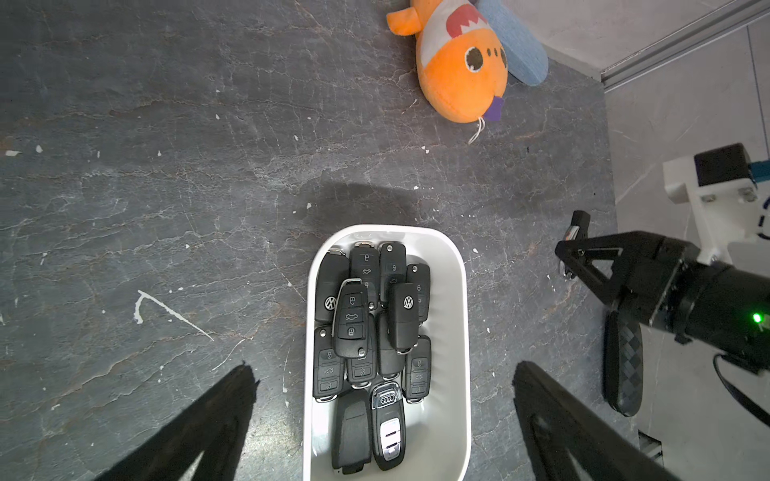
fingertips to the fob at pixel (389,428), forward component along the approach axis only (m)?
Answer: That'd be 0.103 meters.
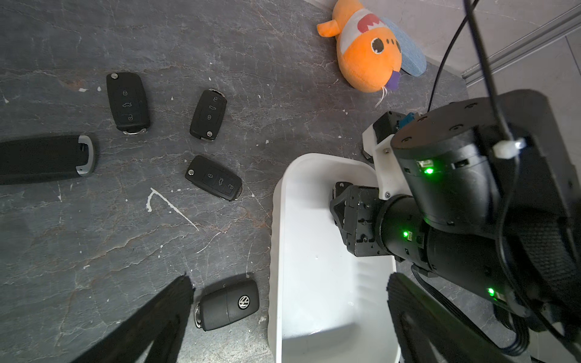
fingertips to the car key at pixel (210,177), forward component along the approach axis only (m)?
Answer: That'd be 0.155 meters.
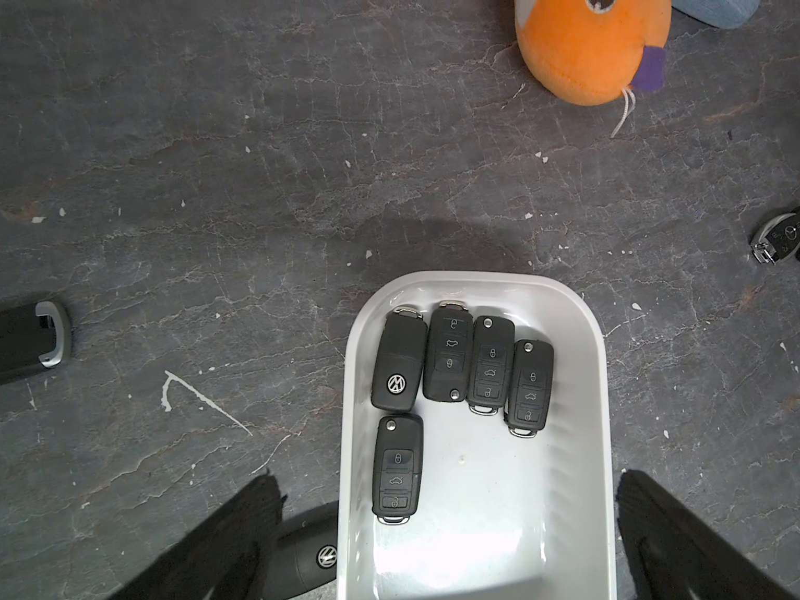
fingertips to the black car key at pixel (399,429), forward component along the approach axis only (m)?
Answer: That'd be 0.116 meters.
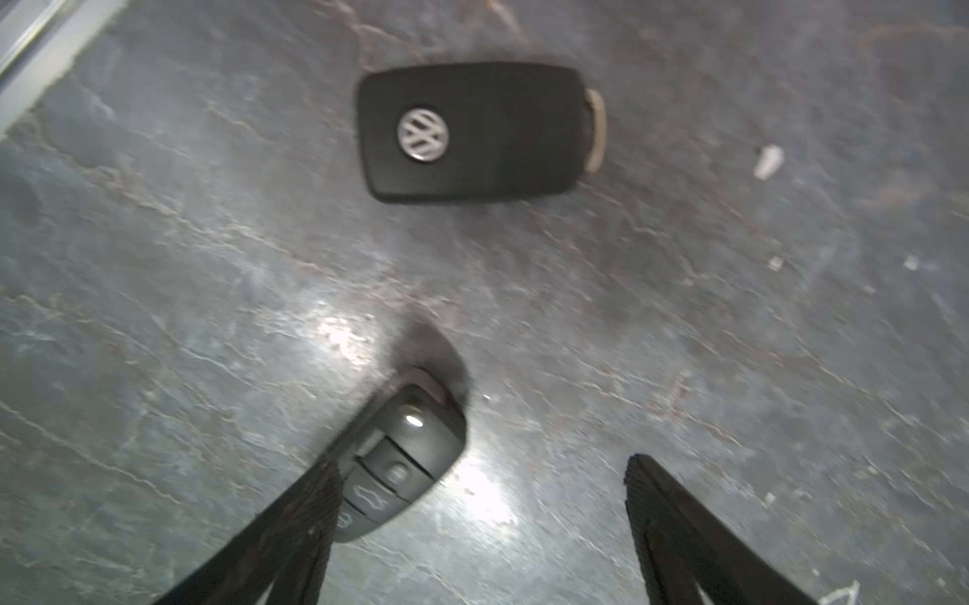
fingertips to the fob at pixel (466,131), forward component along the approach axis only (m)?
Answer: That'd be 0.039 meters.
